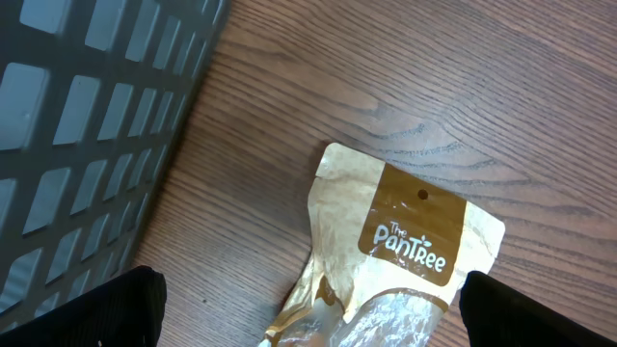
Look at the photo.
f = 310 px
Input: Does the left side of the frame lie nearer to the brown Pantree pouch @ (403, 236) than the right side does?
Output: no
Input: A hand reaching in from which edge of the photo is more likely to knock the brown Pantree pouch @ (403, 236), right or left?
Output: right
